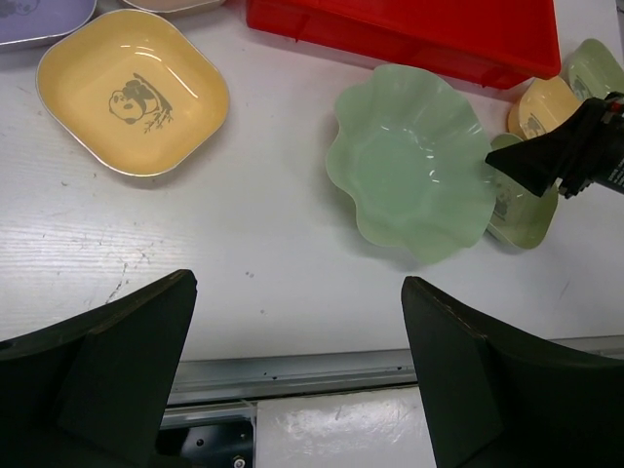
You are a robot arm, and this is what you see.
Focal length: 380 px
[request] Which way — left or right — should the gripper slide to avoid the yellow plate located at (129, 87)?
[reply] right
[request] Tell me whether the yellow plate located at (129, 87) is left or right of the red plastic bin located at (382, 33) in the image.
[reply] left
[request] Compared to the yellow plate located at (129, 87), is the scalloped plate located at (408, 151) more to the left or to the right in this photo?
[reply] right
